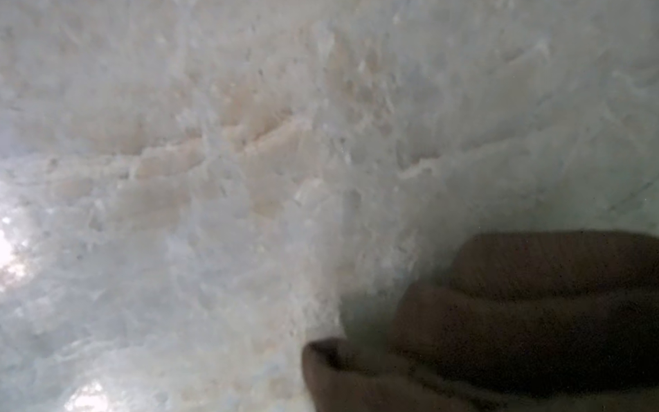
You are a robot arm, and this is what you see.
What's the z-distance of pixel x=78, y=3 from the camera? Use a full sentence.
=> Pixel x=78, y=3 appears at a camera distance of 0.080 metres.
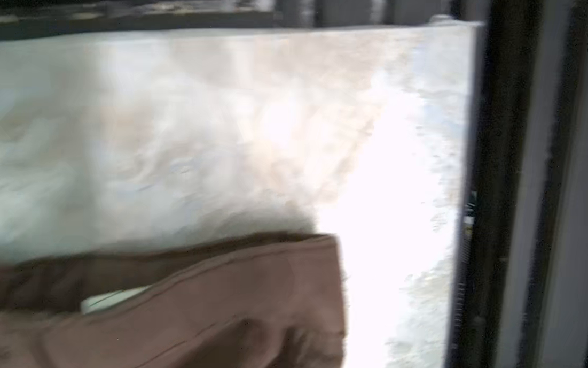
What's the z-distance of pixel x=382, y=178 from the camera? Use a full sentence.
=> Pixel x=382, y=178 appears at a camera distance of 0.158 metres.
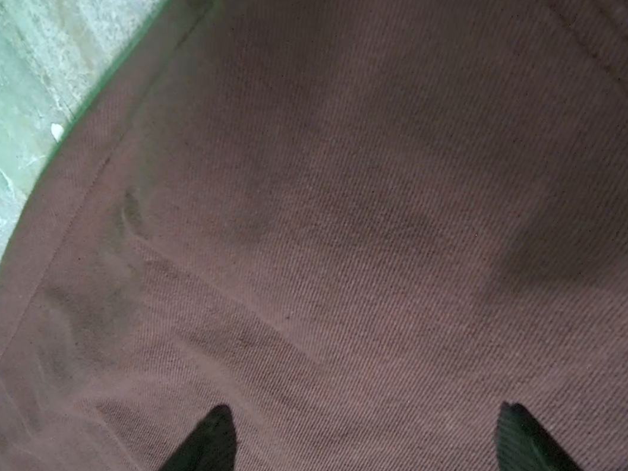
What's the z-distance of pixel x=182, y=15 from the camera? Use a full sentence.
=> Pixel x=182, y=15 appears at a camera distance of 0.134 metres.
